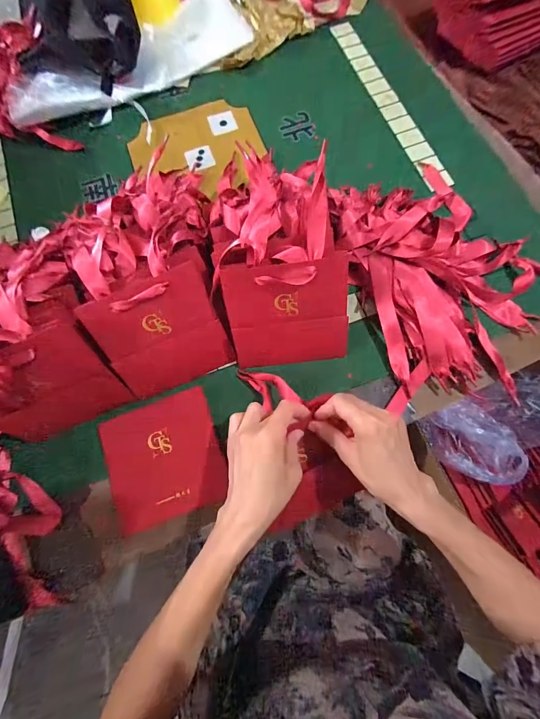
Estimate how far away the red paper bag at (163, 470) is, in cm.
38.1
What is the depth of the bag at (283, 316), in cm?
36.7
